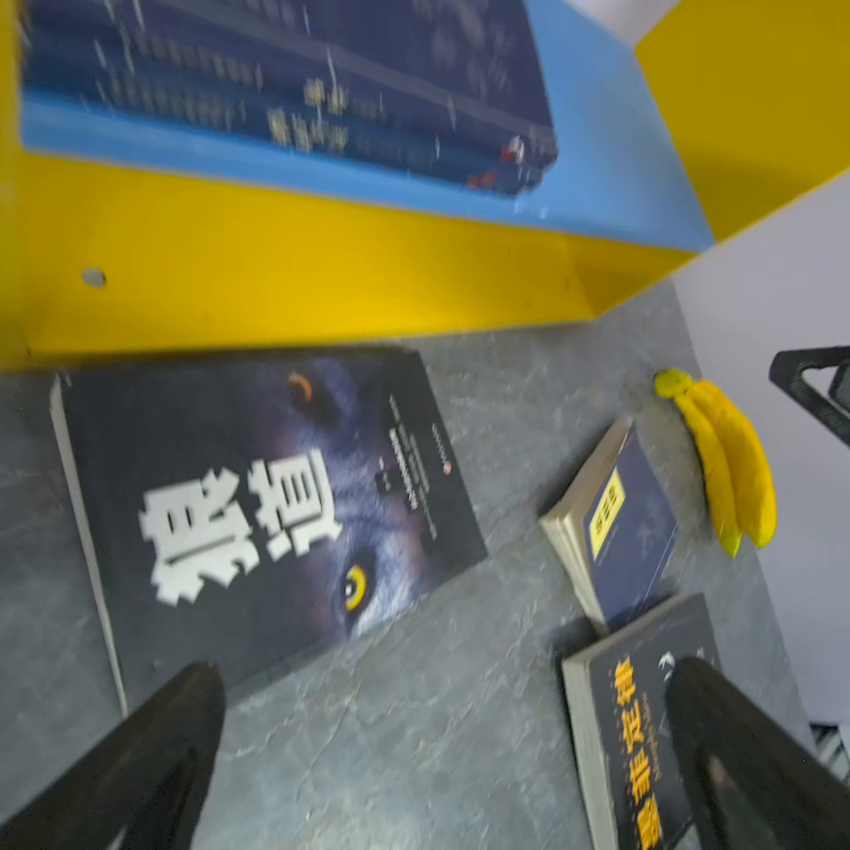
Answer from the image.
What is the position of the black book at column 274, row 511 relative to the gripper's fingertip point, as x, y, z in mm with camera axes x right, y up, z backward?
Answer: (-81, 7, -148)
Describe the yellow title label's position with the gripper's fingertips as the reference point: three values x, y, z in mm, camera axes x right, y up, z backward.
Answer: (164, -16, -341)
